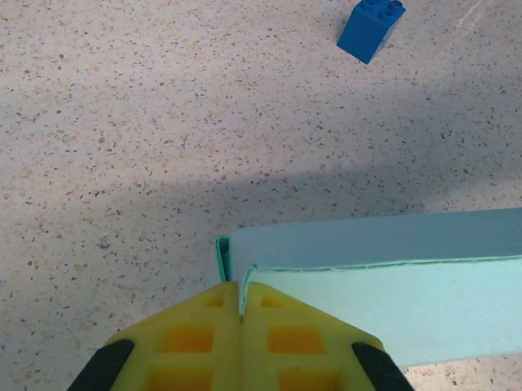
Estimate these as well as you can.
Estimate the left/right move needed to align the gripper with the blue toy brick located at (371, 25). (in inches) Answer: 3.9 in right
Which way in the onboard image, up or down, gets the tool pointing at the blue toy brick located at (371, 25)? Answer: up
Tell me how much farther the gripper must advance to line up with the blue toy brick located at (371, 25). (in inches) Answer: 8.9 in
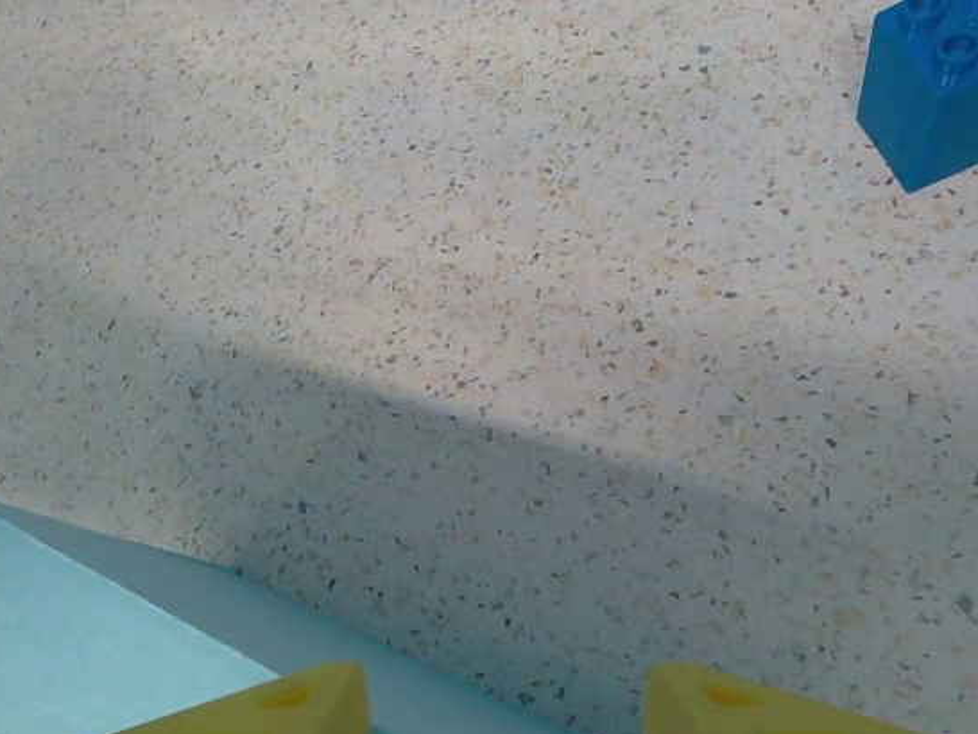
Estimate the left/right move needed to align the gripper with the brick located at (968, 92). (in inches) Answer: 4.4 in right
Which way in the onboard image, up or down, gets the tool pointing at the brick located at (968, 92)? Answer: up
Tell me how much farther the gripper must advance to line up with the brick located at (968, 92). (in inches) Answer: 4.7 in
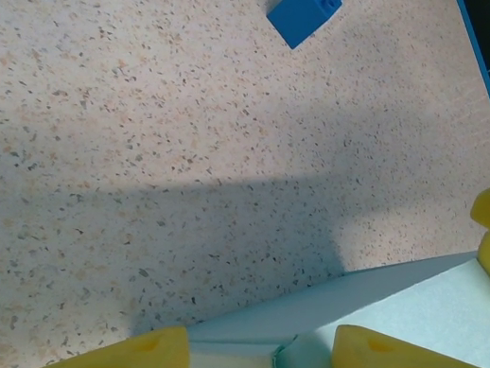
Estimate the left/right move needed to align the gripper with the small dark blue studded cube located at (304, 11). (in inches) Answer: 1.2 in right
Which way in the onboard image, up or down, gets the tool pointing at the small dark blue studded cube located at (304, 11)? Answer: up
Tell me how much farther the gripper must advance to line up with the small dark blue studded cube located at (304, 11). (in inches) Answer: 9.1 in
